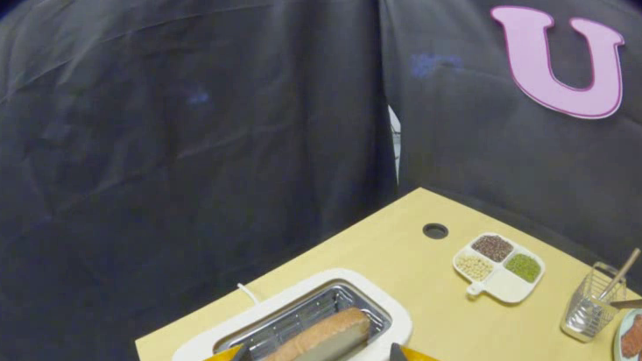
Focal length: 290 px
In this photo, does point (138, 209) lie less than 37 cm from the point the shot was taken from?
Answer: No.
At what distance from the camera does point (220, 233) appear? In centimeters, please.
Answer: 68.3 cm.
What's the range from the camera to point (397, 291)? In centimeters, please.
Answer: 41.7 cm.
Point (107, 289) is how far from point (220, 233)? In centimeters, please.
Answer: 36.5 cm.
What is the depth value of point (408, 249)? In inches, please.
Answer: 20.3 in.
